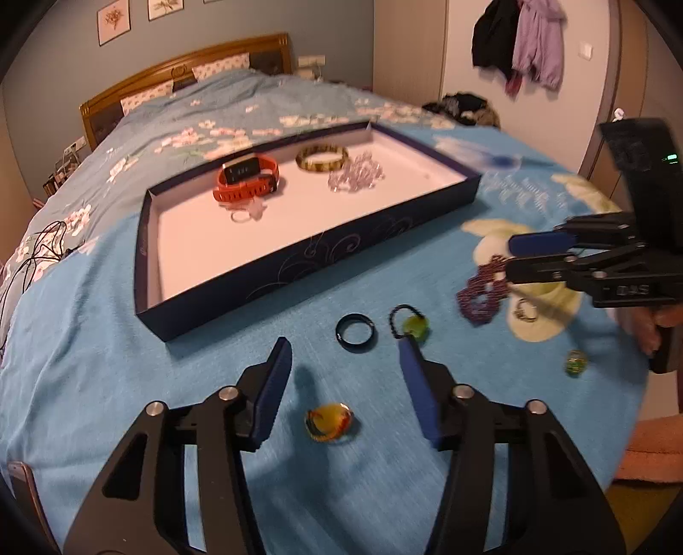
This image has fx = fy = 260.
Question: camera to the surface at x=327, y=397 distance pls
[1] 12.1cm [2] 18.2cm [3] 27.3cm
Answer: 1

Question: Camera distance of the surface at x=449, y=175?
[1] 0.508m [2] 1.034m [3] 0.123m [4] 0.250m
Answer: 4

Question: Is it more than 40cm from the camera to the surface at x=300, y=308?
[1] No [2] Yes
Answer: 1

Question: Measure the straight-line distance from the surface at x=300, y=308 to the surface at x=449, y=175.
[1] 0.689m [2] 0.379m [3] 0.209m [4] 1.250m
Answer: 3

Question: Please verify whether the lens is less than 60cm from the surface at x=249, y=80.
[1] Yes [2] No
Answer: 2

